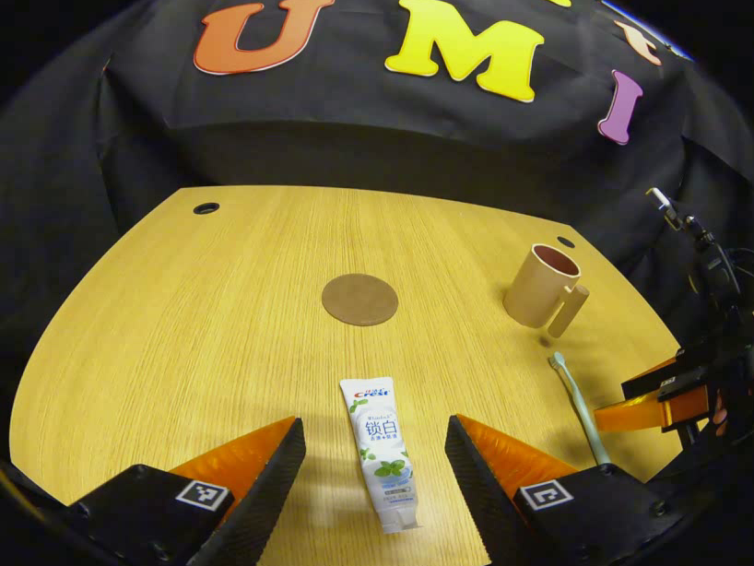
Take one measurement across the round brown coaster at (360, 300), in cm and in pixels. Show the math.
Real size ~ 9.0 cm
Edges: (322, 290), (396, 309)
Apparent size = sqrt((396 - 322)**2 + (309 - 290)**2) = 76 px
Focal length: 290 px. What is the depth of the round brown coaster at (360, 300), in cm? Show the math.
Distance from the camera = focal length * real size / apparent size = 290 * 9.0 / 76 = 34.3 cm
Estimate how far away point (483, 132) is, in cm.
48.4
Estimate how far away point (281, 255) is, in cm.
38.5
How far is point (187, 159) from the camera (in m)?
0.45
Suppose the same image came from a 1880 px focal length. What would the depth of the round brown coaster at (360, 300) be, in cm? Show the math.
Distance from the camera = focal length * real size / apparent size = 1880 * 9.0 / 76 = 222.6 cm
